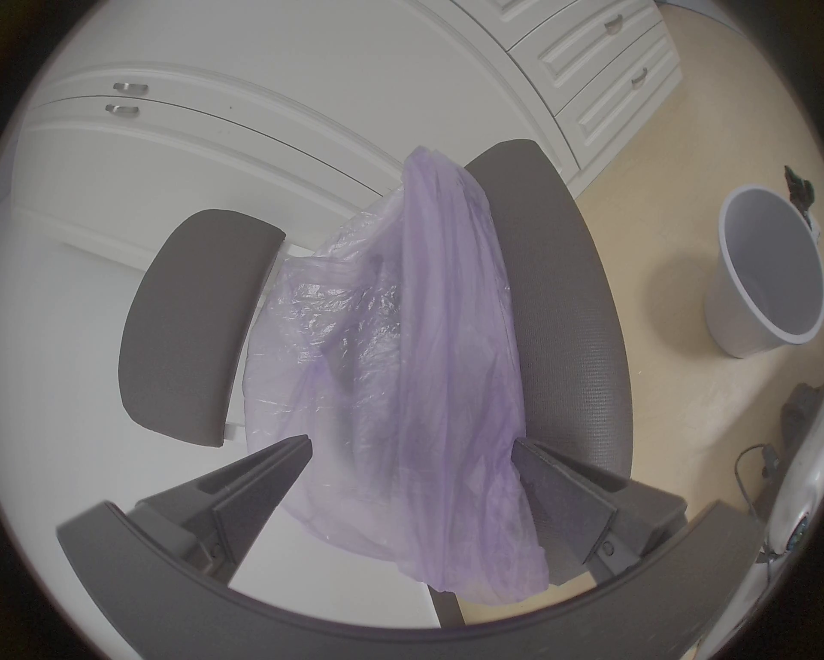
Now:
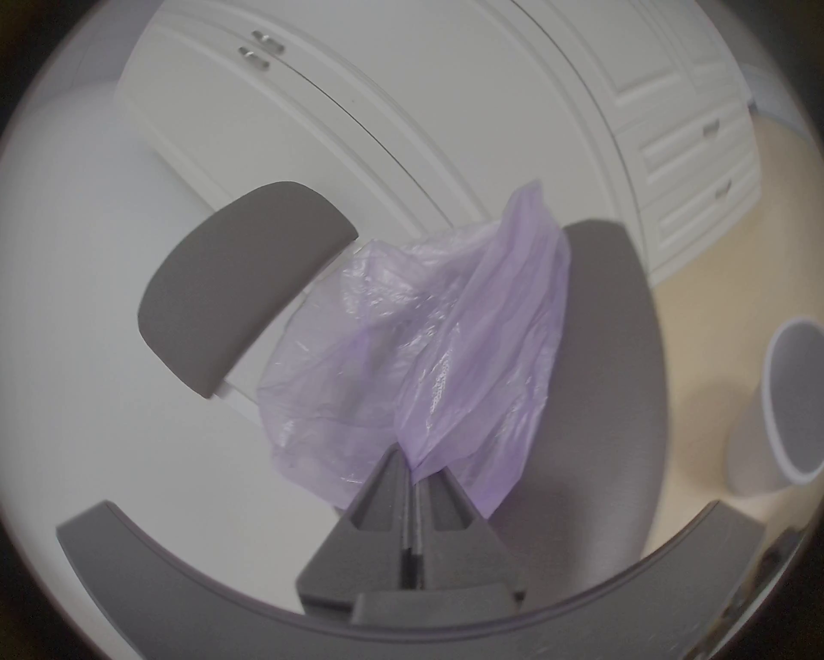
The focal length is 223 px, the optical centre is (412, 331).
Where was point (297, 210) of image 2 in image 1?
[218, 237]
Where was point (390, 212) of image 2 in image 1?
[308, 199]
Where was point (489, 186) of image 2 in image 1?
[395, 139]
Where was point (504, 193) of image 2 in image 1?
[413, 140]
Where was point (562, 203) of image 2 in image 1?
[475, 132]
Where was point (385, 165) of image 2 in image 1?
[285, 156]
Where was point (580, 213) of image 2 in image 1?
[495, 136]
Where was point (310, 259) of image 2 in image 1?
[250, 278]
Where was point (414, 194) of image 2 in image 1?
[325, 174]
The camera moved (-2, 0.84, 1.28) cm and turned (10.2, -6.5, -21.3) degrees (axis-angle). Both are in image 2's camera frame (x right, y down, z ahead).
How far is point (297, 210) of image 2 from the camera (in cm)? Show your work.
Match in image 1: (218, 237)
Lens distortion: too large to triangulate
Depth by eye: about 33.8 cm
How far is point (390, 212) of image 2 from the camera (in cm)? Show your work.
Match in image 1: (308, 199)
Lens distortion: too large to triangulate
Depth by eye: about 42.4 cm
